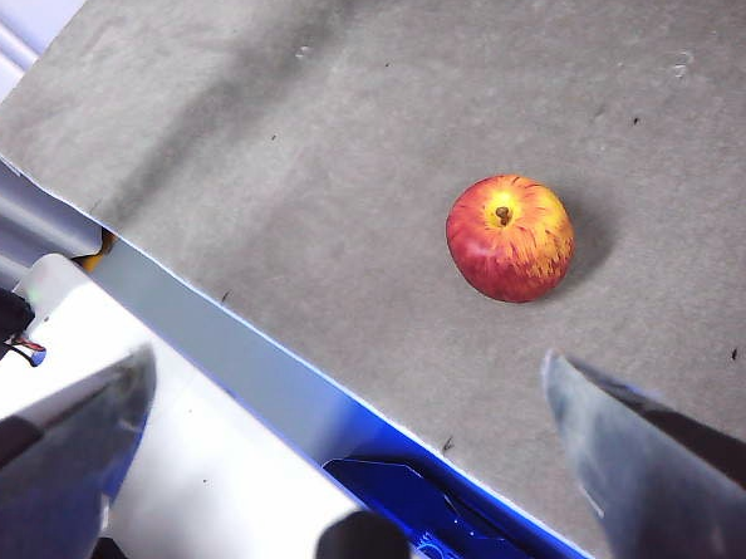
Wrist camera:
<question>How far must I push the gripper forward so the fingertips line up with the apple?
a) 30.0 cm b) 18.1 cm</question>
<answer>b</answer>
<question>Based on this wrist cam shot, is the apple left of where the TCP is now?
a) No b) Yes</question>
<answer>a</answer>
